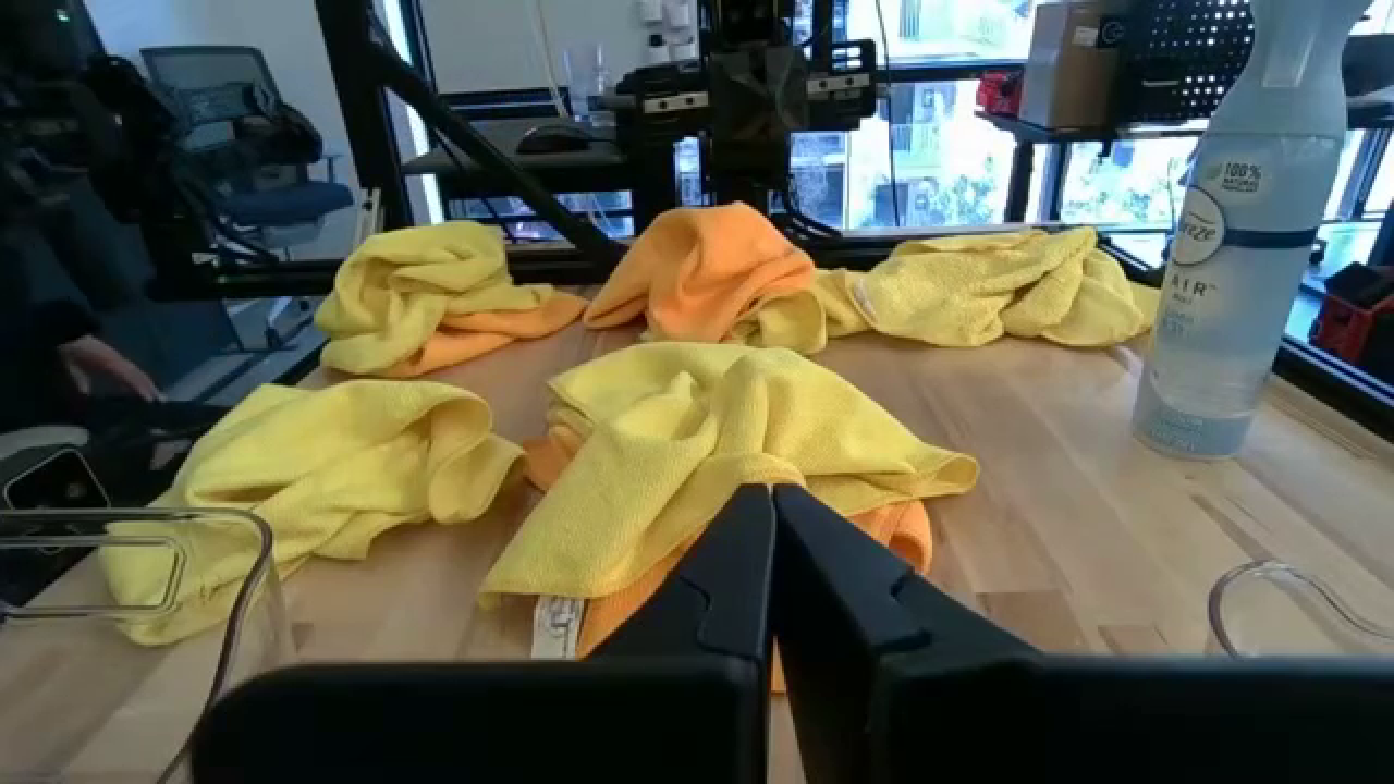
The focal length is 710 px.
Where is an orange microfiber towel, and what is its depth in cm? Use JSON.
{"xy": [708, 264], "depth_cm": 54.1}
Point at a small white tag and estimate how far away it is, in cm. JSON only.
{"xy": [558, 610], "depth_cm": 30.4}
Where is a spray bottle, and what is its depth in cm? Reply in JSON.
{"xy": [1266, 166], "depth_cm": 33.2}
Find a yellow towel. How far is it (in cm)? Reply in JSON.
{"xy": [356, 458], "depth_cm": 38.5}
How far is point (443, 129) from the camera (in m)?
0.674
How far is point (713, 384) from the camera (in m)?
0.387
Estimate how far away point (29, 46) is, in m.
0.586
